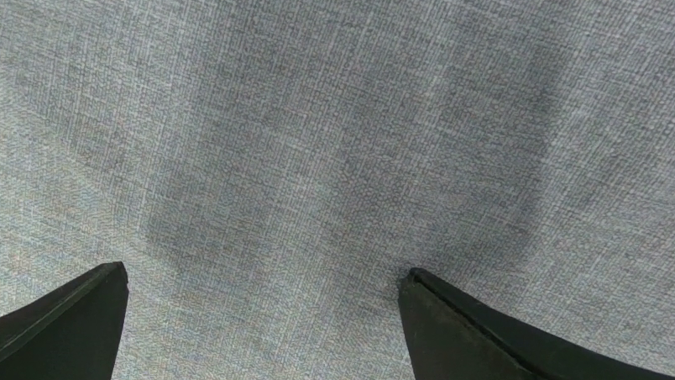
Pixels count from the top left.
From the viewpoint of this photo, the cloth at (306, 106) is 0.140 m away.
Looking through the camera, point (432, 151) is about 0.141 m away.
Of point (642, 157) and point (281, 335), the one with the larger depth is point (281, 335).
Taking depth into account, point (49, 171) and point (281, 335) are 0.087 m apart.
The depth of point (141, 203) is 0.156 m.
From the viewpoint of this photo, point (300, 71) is 0.137 m away.
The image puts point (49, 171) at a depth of 0.156 m.
